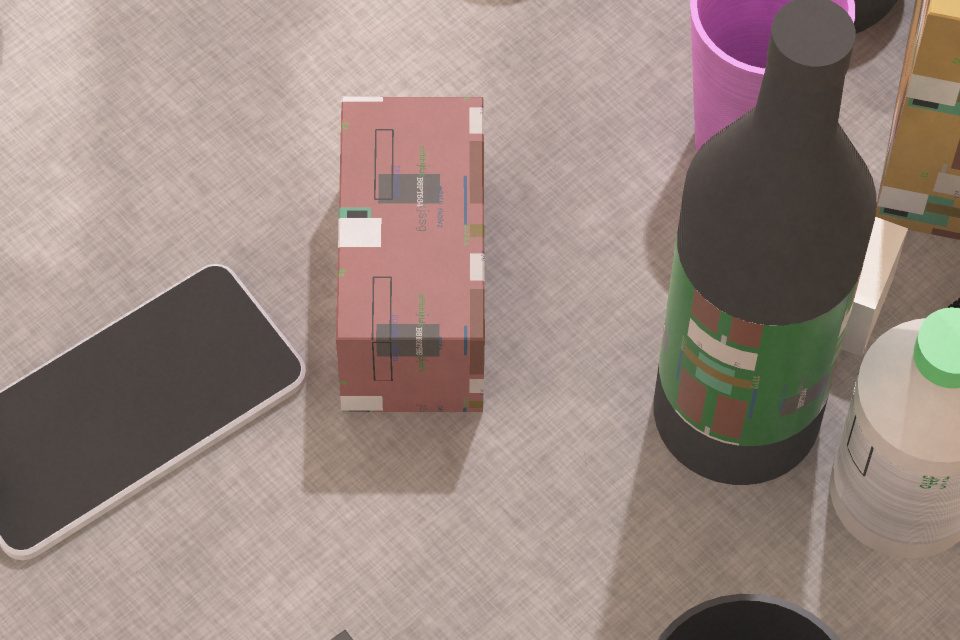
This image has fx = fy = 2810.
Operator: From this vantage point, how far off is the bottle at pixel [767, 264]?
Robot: 1.08 m
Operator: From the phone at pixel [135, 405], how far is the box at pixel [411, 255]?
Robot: 0.14 m
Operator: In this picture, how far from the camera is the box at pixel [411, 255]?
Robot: 1.22 m
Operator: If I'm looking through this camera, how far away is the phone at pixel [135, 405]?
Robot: 1.26 m
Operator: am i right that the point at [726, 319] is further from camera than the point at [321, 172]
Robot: no
